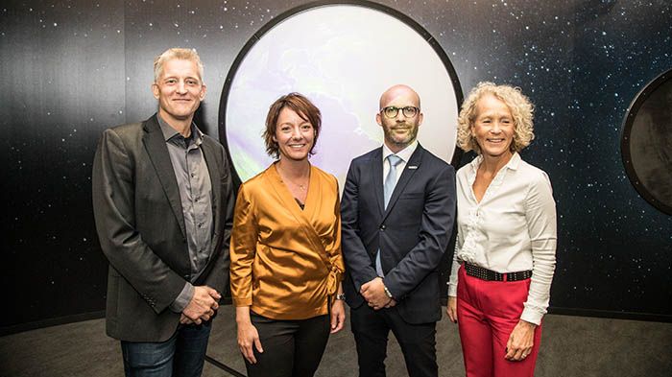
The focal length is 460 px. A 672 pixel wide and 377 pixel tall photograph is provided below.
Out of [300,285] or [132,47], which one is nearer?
[300,285]

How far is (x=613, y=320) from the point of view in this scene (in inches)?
113

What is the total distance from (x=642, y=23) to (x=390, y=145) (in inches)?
78.4

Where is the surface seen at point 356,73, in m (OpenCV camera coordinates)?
(0.13, -0.73, 2.90)

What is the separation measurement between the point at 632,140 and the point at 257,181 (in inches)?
94.0

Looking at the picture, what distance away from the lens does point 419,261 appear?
6.03 ft

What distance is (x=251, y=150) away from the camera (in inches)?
117

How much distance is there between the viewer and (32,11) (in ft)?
8.82

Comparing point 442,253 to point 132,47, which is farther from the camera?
point 132,47

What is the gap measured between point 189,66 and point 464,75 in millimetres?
1777

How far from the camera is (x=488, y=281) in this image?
1.78 m

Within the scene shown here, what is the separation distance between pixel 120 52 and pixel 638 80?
3.19m

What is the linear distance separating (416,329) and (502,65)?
1.79m

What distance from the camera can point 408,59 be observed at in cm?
288

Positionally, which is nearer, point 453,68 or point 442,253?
point 442,253

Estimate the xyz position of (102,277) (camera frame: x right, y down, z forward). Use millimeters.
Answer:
(-1477, 564, 2891)

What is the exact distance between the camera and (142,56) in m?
2.87

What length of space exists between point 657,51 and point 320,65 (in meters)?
2.06

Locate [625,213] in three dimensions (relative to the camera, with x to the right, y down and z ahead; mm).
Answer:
(1805, 156, 2854)

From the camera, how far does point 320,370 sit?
285cm

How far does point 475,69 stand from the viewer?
9.41 feet
